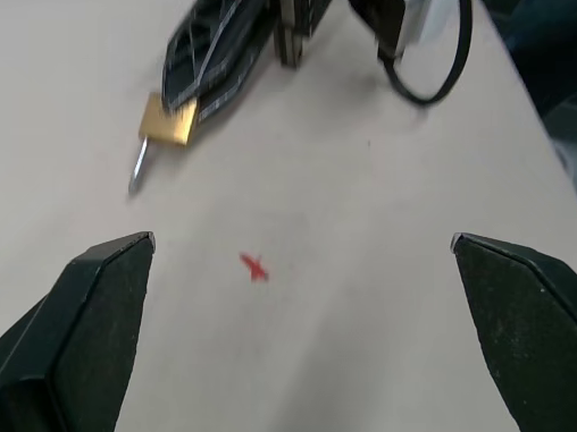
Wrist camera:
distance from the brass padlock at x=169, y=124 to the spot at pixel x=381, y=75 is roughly 0.122m
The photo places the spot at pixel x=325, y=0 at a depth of 0.208m.
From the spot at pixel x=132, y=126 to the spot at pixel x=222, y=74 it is 0.050m.
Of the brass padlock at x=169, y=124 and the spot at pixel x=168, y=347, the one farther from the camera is the brass padlock at x=169, y=124.
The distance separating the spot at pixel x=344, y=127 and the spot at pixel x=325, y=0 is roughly 0.059m.
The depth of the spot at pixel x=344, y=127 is 0.223m.
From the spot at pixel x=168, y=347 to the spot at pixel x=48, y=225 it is 0.071m.
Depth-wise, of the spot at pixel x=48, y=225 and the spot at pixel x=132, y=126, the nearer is the spot at pixel x=48, y=225.
